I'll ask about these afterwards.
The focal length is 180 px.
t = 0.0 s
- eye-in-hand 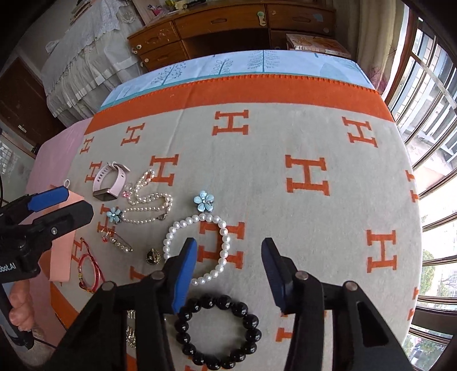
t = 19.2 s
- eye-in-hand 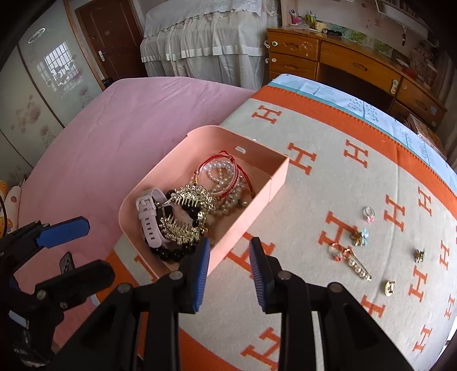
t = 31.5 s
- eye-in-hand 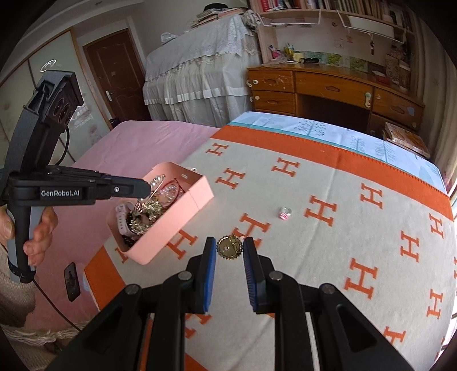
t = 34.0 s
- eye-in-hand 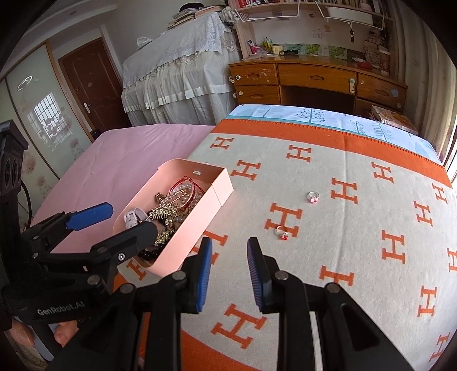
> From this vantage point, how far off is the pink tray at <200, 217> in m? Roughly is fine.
0.23 metres
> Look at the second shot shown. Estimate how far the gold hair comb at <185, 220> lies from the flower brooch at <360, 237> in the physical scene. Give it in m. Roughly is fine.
0.21 metres
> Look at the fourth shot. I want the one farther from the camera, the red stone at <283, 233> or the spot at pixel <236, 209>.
the spot at pixel <236, 209>
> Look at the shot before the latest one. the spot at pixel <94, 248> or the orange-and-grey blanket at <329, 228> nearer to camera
the orange-and-grey blanket at <329, 228>
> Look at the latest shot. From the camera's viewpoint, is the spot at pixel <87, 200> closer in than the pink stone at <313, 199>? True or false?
false
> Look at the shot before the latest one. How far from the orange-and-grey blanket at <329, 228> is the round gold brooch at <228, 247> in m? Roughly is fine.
0.17 metres
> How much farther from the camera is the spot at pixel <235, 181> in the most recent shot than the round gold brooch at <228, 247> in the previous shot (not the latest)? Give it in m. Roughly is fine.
0.17 metres
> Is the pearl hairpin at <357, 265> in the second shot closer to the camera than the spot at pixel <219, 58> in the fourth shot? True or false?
true
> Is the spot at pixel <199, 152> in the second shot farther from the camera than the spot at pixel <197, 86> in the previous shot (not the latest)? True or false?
false
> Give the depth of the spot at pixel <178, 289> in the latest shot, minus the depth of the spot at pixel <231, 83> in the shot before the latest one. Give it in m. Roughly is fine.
-1.02 metres
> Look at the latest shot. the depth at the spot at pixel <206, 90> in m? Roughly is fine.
1.11 metres
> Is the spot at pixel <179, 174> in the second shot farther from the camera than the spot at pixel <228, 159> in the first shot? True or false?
true
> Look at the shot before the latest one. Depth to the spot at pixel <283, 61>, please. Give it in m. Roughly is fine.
0.98 metres
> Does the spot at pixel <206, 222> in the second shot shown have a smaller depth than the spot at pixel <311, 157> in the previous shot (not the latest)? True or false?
true
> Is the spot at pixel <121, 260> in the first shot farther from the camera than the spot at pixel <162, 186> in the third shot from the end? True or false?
false
